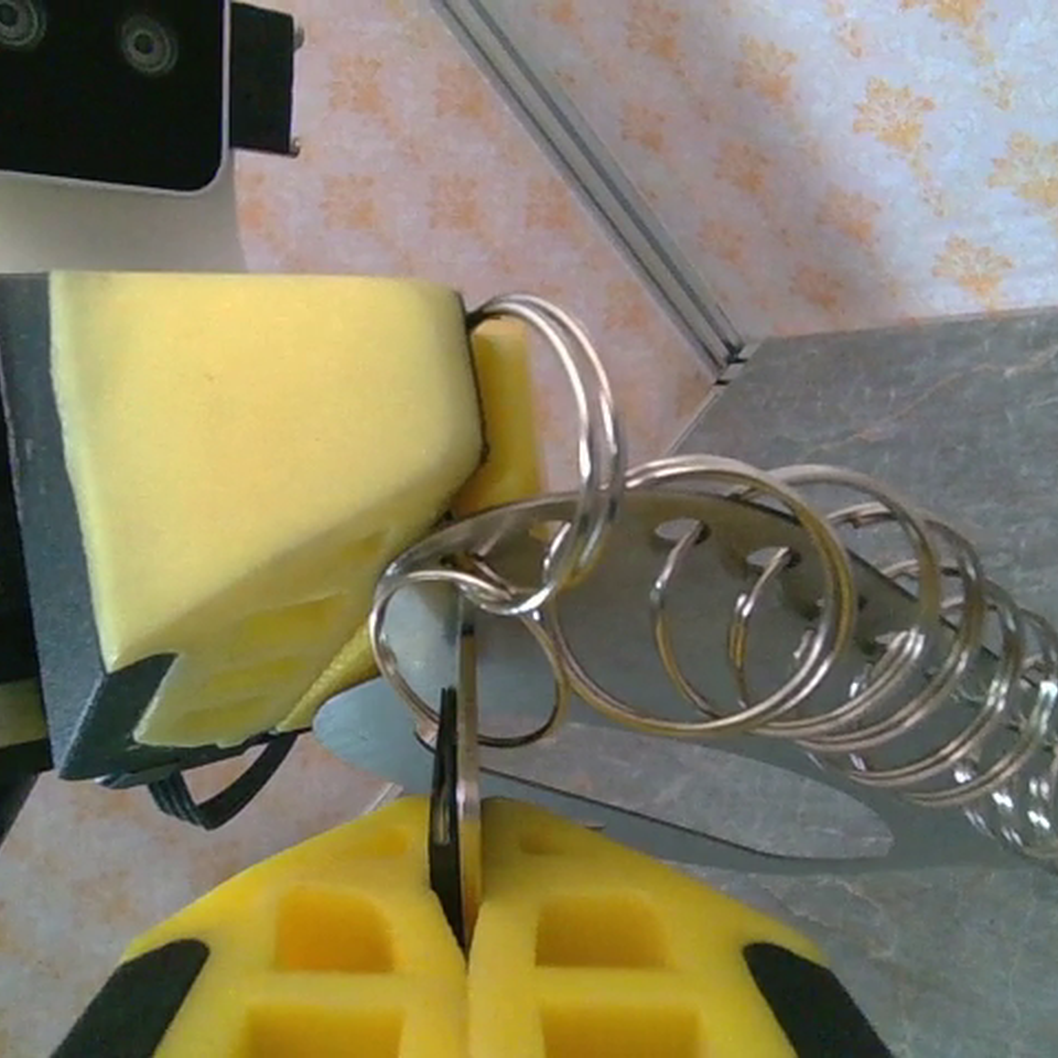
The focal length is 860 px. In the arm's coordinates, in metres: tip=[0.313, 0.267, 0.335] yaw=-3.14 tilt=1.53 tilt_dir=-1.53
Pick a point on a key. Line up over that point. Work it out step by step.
Key: at (455, 750)
Going straight down, the gripper lands at: (477, 845)
Error right in the picture ≈ 0.009 m, after correcting for the viewing angle (in raw pixels, the point is left of the landing spot)
Error up in the picture ≈ -0.003 m
Picture right, in the arm's axes = (cos(yaw), sin(yaw)) = (cos(-3.14), sin(-3.14)) = (-1.000, -0.002)
Picture up, in the arm's axes = (-sin(yaw), cos(yaw)) = (0.002, -1.000)
Move = error right · picture right + error up · picture up = 0.009 · (-1.000, -0.002) + (-0.003) · (0.002, -1.000) = (-0.009, 0.003) m
New position = tip + move = (0.313, 0.267) + (-0.009, 0.003) = (0.304, 0.270) m
Distance to move = √((-0.009)² + 0.003²) = 0.009 m
Lined up to begin with (within 0.02 m)? 0.009 < 0.02, so yes
